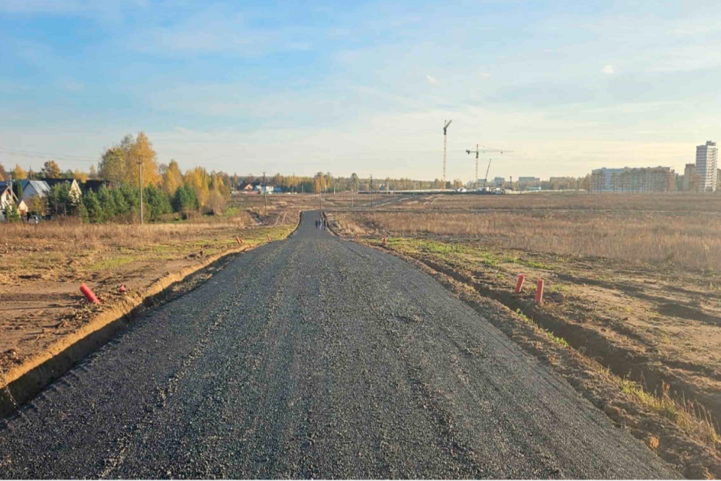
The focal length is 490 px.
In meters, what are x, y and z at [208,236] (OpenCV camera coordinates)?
(-13.54, -0.37, 43.66)

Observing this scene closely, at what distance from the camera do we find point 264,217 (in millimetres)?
75562

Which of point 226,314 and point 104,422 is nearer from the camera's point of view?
point 104,422

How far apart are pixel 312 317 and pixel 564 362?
5.53 meters

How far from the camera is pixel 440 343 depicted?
9.56 metres

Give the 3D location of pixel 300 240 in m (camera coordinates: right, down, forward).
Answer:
(-4.58, -0.03, 37.16)

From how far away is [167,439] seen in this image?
18.2ft

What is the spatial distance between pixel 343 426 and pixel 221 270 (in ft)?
49.7

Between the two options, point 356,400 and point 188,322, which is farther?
point 188,322

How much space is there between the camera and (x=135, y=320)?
501 inches

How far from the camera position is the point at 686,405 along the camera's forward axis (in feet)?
25.0

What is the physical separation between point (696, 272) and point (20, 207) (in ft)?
224

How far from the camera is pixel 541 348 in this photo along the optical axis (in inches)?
383

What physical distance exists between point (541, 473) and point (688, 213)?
241 feet

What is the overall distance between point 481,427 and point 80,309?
1076cm

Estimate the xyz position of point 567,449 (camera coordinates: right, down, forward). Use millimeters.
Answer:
(2334, 2351, 5531)

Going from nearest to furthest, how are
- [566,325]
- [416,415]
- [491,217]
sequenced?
[416,415] < [566,325] < [491,217]

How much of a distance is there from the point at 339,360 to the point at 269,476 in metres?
3.68

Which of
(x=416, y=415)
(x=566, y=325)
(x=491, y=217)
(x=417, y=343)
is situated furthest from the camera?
(x=491, y=217)

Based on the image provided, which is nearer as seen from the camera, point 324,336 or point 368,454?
point 368,454

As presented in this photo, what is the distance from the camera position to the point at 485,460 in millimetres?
5199

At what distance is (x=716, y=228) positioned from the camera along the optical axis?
36562mm

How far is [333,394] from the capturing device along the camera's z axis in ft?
22.7
